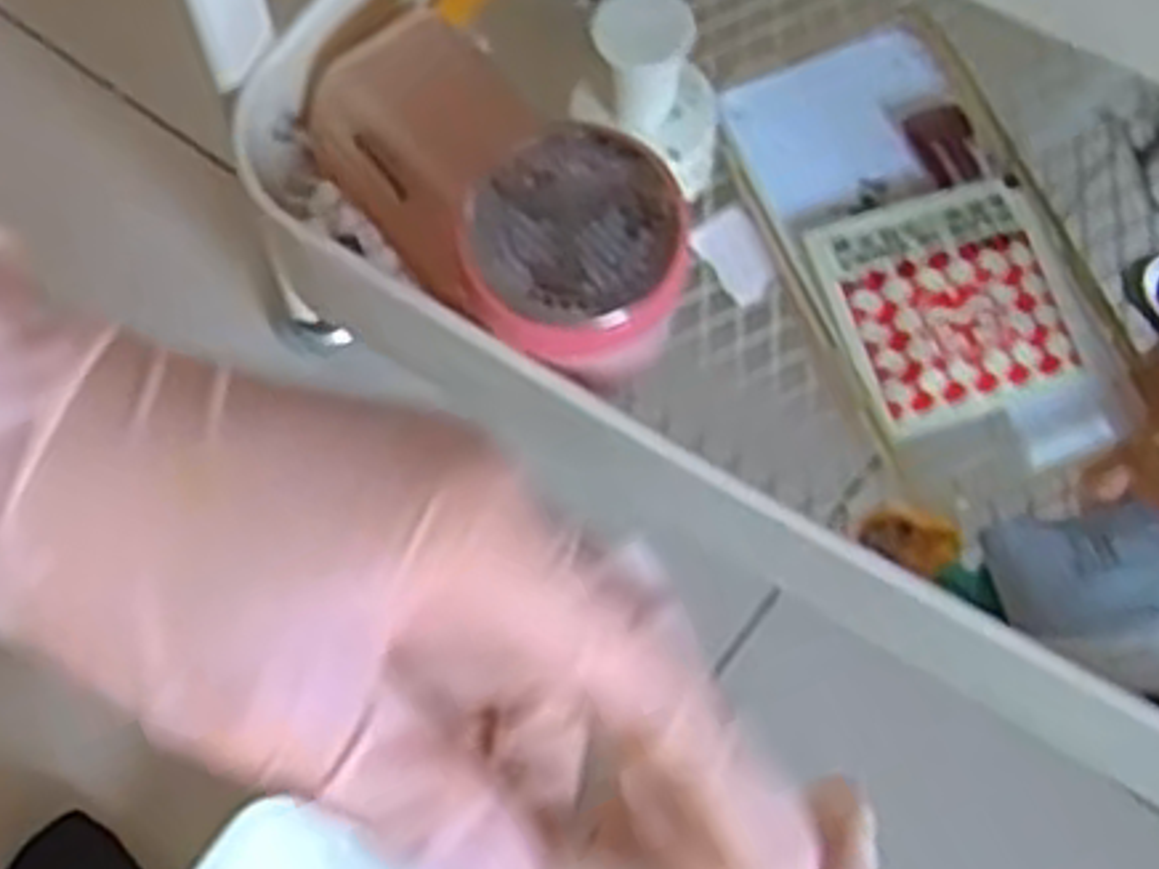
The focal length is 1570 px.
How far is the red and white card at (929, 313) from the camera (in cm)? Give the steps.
Opposite edges: (837, 344), (1065, 270)
True span ≈ 6.6 cm
Span in pixels = sqrt((1065 - 837)^2 + (344 - 270)^2) = 240 px
Depth = focal length * true span / span in pixels = 1570 * 6.6 / 240 = 43.2 cm
